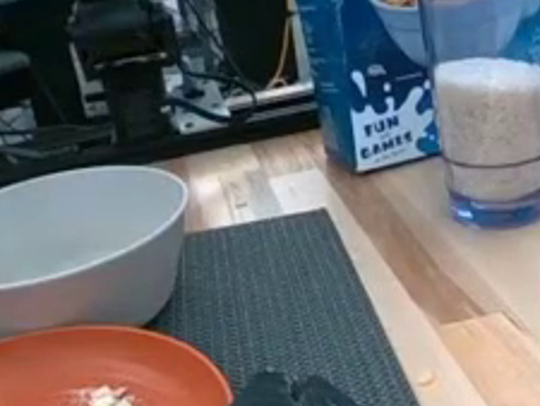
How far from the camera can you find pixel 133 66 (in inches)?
28.53

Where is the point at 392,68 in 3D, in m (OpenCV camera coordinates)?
(0.093, -0.102, 0.621)

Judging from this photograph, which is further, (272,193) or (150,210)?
(272,193)

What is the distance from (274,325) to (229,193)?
0.226m

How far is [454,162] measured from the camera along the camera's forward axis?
1.656 ft

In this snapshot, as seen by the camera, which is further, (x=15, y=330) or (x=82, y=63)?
(x=82, y=63)

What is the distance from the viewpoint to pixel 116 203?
20.84 inches

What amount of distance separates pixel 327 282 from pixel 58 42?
78.9 cm

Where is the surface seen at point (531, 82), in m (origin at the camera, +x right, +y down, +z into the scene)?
(0.150, -0.068, 0.470)

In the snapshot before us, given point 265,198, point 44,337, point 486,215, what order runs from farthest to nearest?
point 265,198 → point 486,215 → point 44,337

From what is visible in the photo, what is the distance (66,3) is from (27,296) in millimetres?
826

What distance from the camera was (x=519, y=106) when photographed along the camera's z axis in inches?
18.56

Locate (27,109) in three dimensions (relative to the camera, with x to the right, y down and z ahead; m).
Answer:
(-0.357, -0.136, 1.141)

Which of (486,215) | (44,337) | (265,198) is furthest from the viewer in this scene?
(265,198)

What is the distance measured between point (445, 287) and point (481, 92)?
116 mm

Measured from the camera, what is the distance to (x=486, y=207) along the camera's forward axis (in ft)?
1.651

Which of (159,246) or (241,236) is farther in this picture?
(241,236)

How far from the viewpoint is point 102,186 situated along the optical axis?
0.532 metres

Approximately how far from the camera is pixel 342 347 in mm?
404

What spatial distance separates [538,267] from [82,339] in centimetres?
25.7

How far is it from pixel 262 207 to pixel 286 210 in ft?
0.075

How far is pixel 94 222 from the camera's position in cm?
53.3

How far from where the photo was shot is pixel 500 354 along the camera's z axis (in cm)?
37.8
